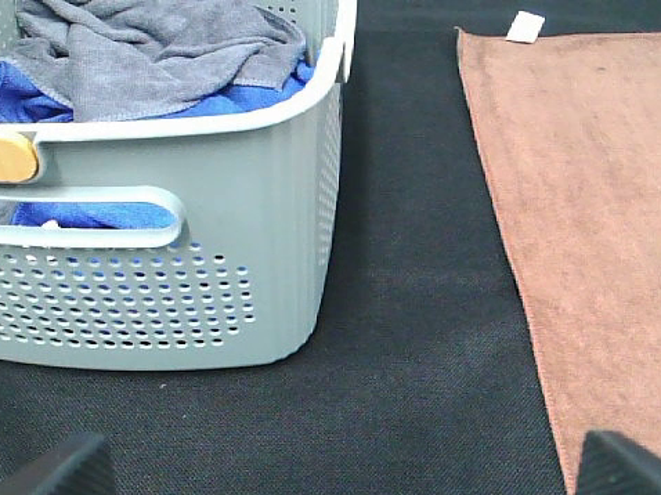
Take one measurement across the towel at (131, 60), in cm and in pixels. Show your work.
Real size: about 21.7 cm
Endpoints: (6, 60), (298, 60)
Apparent size = 298 - 6 = 292 px
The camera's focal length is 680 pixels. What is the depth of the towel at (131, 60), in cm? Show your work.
Distance from the camera = focal length * real size / apparent size = 680 * 21.7 / 292 = 50.5 cm
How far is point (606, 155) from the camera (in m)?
0.570
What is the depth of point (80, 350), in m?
0.401
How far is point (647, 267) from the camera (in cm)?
48.8
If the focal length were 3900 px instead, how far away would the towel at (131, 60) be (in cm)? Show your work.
Distance from the camera = focal length * real size / apparent size = 3900 * 21.7 / 292 = 289.8 cm
